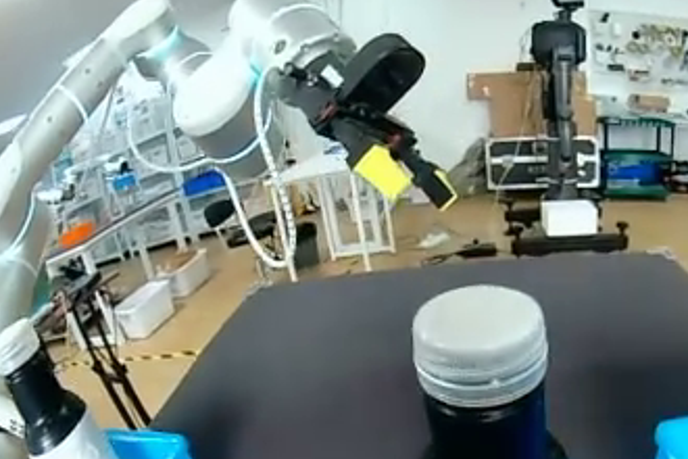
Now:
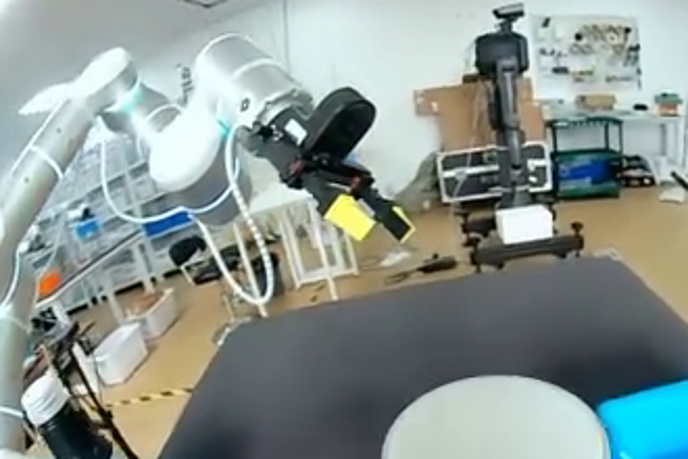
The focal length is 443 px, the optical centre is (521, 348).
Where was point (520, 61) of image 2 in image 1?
[577, 52]
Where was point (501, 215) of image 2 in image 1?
[546, 207]
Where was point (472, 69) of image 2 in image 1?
[527, 57]
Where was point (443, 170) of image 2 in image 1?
[490, 156]
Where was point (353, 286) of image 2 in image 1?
[388, 262]
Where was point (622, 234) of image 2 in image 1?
[667, 238]
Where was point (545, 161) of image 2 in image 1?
[594, 157]
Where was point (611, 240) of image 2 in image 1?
[662, 241]
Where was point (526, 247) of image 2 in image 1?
[569, 241]
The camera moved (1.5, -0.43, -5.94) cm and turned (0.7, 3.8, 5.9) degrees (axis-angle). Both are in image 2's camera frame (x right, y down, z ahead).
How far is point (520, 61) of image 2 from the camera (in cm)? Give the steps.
Same point in image 1: (577, 52)
Lens distortion: too large to triangulate
Estimated depth ≈ 207.5 cm
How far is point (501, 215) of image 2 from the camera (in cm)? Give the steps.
Same point in image 1: (546, 207)
Lens distortion: small
Corrected for the turn = (546, 207) rotated by (-0.7, -3.8, -5.9) degrees = (502, 213)
Shift in y = 213 - 215 = -2 px, too small to triangulate
Estimated depth ≈ 249.2 cm
